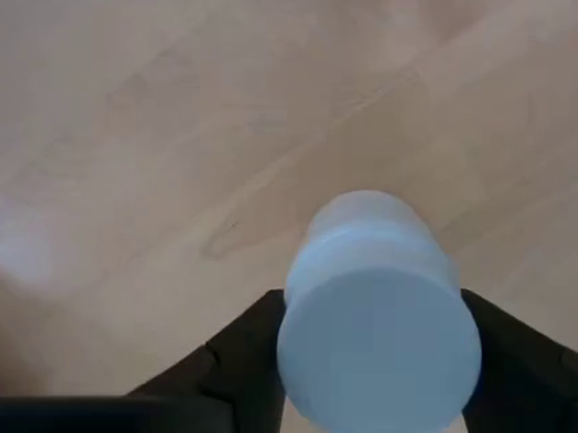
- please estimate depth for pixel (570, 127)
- 12.7 centimeters
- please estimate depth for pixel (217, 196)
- 14.8 centimeters
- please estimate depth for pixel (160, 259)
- 15.6 centimeters
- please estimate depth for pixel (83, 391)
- 17.2 centimeters
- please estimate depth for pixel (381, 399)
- 7.5 centimeters
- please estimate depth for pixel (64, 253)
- 16.1 centimeters
